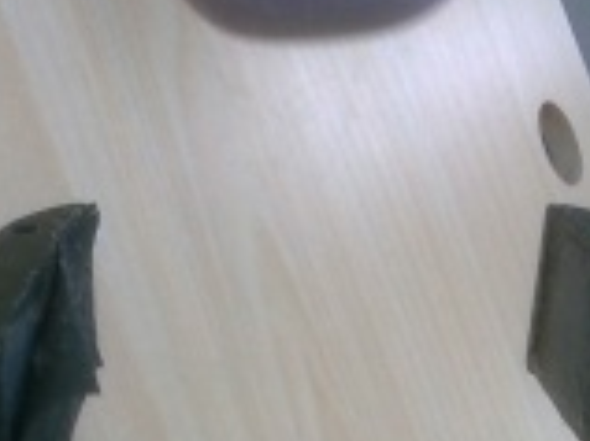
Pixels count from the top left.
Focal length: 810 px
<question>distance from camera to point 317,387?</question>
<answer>~271 mm</answer>
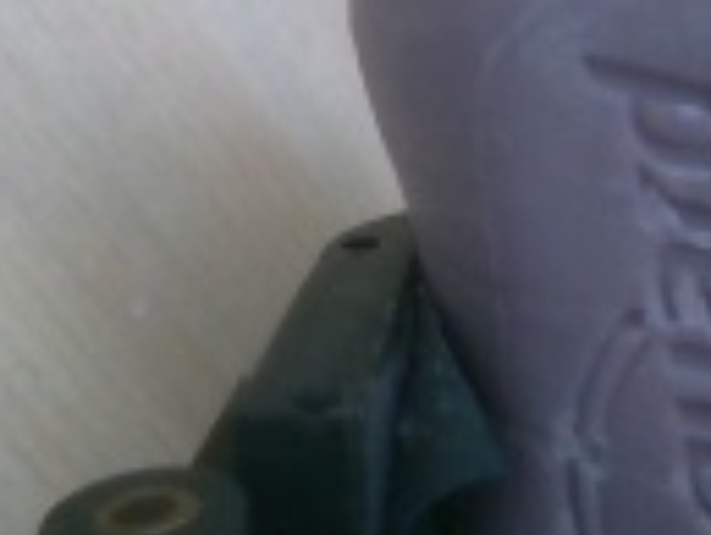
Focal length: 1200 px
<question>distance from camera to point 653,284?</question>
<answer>~71 mm</answer>
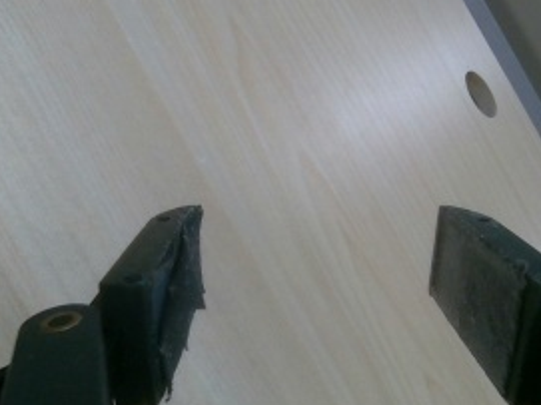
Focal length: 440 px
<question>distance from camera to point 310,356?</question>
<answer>~208 mm</answer>
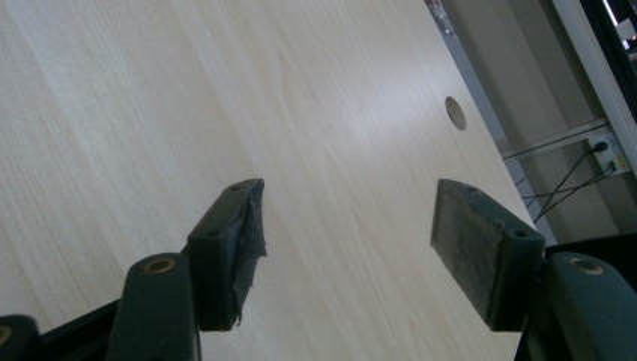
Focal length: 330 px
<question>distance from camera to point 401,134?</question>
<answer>~336 mm</answer>
